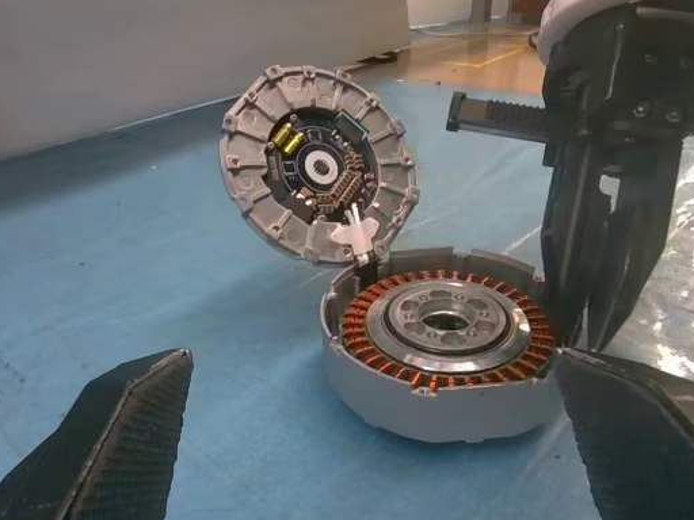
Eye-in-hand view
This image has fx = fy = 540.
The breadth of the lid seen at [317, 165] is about 8.6 centimetres.
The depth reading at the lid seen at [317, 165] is 22.8 centimetres.
